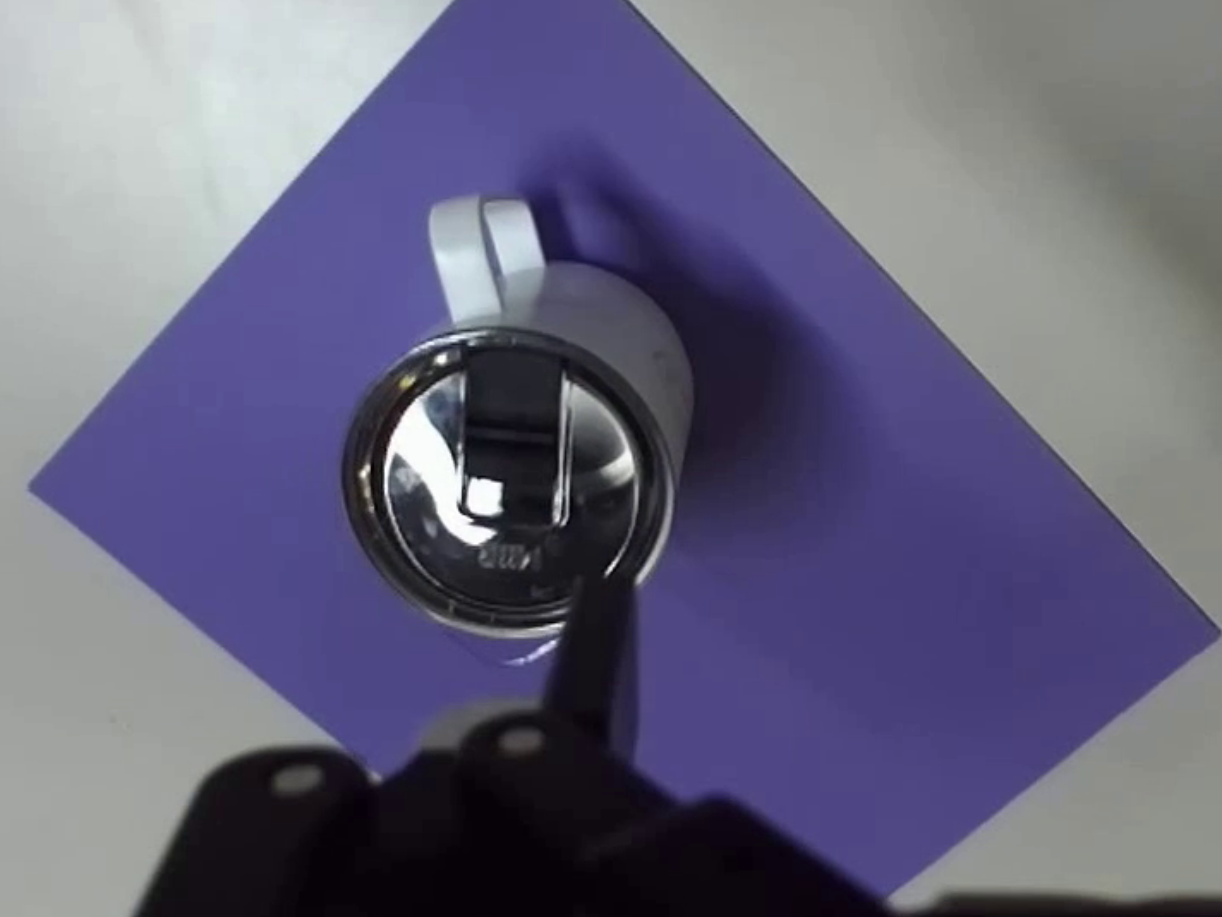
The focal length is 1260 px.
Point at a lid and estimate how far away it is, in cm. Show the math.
Position in the image: (505, 473)
Edges: (375, 561), (620, 401)
Size in pixels = sqrt((620 - 375)**2 + (561 - 401)**2) = 293 px
Actual size ~ 7.9 cm
Depth = focal length * actual size / size in pixels = 1260 * 7.9 / 293 = 34.0 cm
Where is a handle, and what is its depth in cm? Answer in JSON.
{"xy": [483, 229], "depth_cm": 32.5}
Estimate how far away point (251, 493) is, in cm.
43.8
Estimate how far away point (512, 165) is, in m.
0.40
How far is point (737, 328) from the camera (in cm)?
41.3
